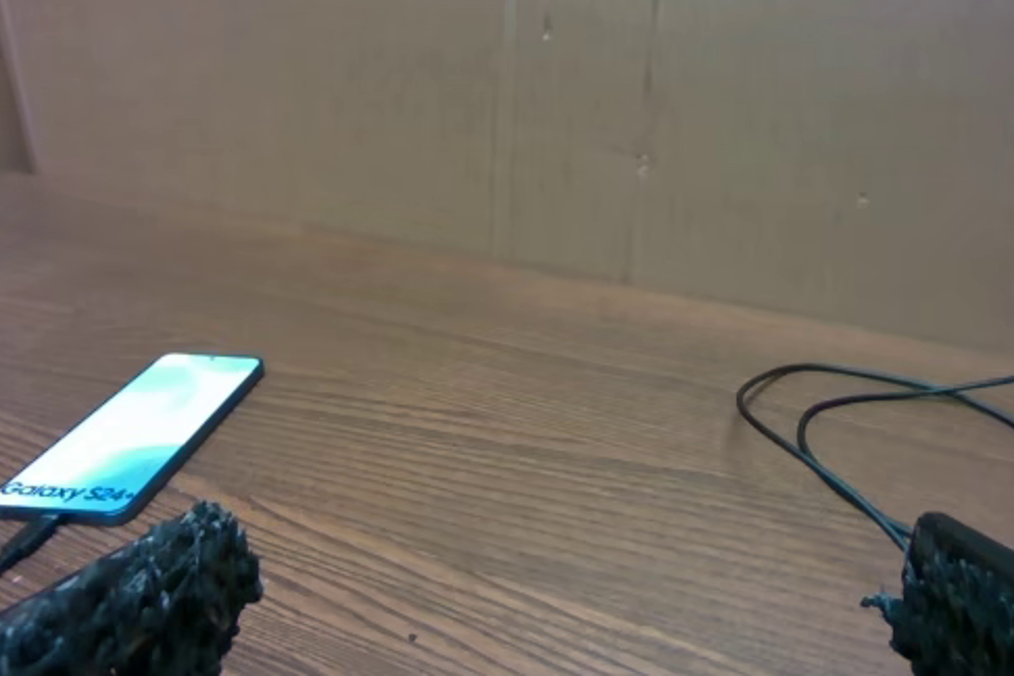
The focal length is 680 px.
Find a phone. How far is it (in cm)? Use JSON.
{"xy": [101, 470], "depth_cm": 37.1}
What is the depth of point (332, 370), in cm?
49.2
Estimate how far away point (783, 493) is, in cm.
38.9
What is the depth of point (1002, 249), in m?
0.526
